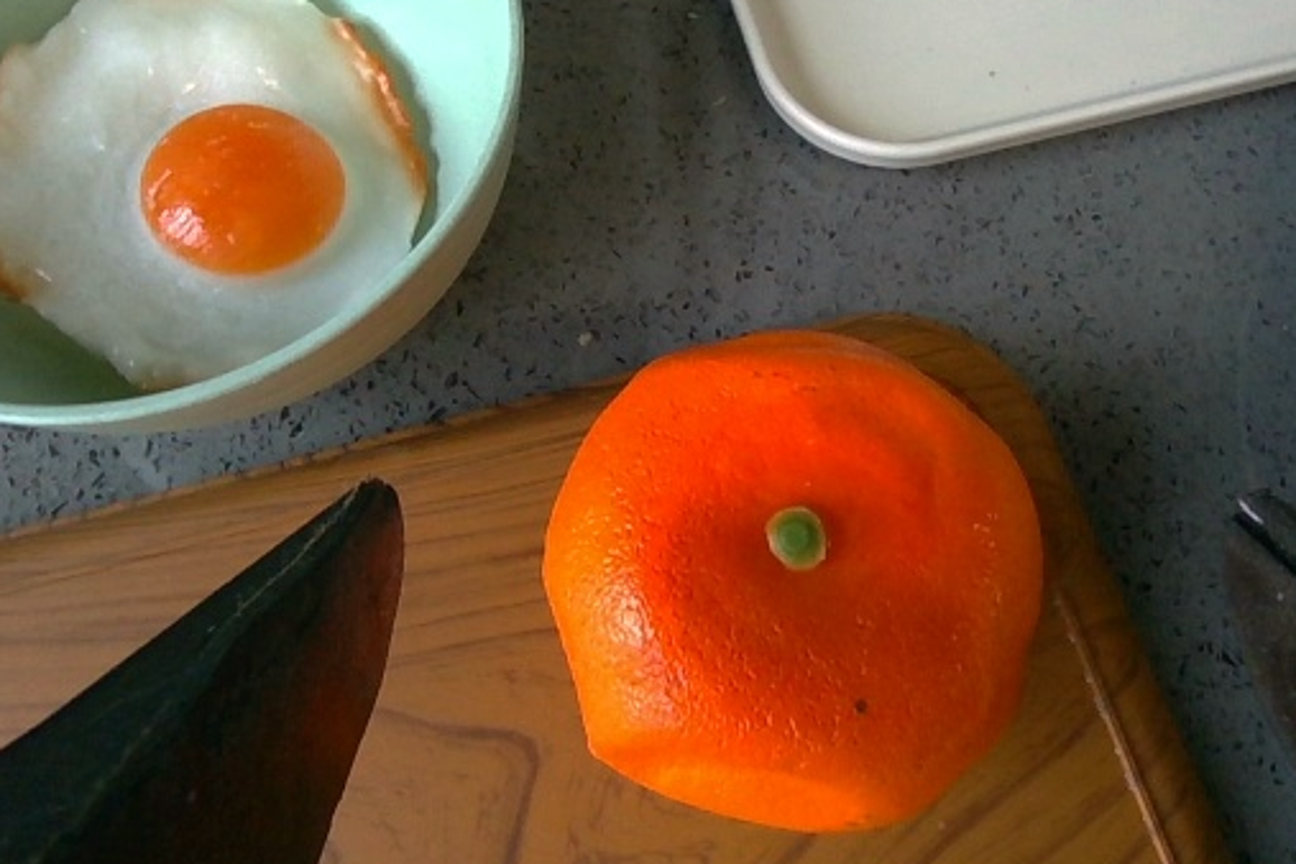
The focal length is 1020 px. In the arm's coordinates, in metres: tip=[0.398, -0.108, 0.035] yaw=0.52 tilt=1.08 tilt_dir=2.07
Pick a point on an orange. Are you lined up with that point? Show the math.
Orange: pixel (791, 571)
Spot straight below the gripper: (769, 605)
Gap right in the picture ≈ 0.003 m
Gap up in the picture ≈ 0.004 m
Picture right, in the arm's axes = (cos(yaw), sin(yaw)) = (cos(0.52), sin(0.52)) = (0.868, 0.497)
Picture up, in the arm's axes = (-sin(yaw), cos(yaw)) = (-0.497, 0.868)
Move = gap right · picture right + gap up · picture up = 0.003 · (0.868, 0.497) + 0.004 · (-0.497, 0.868) = (0.001, 0.005) m
New position = tip + move = (0.398, -0.108) + (0.001, 0.005) = (0.399, -0.103) m
Distance to move = √(0.001² + 0.005²) = 0.005 m
Lined up (within 0.02 m)? 0.005 < 0.02, so yes
